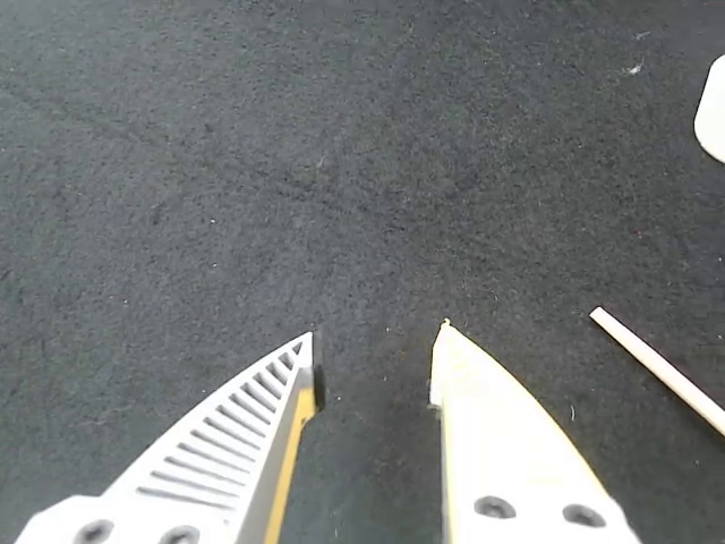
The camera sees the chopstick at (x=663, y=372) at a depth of 7 inches.
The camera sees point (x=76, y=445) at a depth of 6 inches.
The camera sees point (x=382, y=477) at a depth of 6 inches.
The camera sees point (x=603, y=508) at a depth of 3 inches.
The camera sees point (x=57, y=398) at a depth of 7 inches.
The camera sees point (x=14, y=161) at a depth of 9 inches.
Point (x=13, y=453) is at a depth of 6 inches.
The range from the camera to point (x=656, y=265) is 8 inches.
